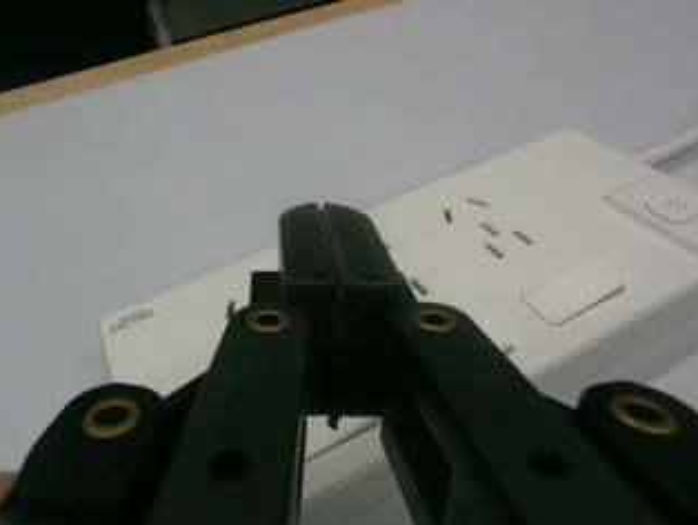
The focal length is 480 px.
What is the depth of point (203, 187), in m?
0.261
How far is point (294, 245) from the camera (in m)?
0.098
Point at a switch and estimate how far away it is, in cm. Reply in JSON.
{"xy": [585, 285], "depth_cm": 15.5}
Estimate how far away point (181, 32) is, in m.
1.693
